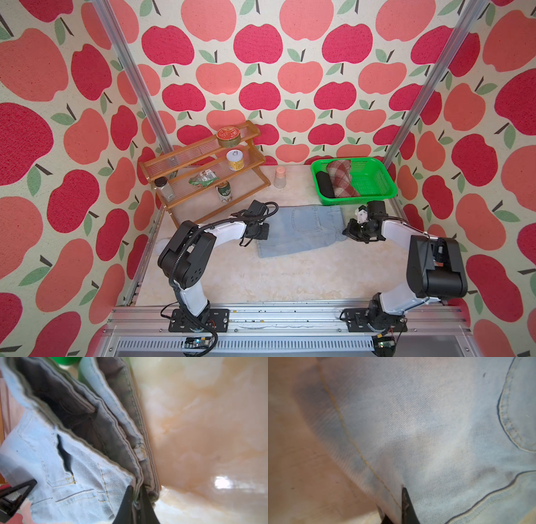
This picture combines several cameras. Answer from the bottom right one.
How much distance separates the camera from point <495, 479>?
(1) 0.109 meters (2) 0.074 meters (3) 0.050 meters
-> 1
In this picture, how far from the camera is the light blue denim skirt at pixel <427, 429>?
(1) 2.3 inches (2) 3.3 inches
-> 2
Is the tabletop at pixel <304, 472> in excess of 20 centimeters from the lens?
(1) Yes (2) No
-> 2
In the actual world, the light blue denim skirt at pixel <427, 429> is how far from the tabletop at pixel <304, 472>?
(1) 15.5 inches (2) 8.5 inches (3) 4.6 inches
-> 3
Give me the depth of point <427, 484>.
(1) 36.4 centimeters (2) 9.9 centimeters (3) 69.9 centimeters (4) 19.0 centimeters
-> 2
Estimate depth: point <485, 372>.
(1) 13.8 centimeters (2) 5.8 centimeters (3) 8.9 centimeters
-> 3
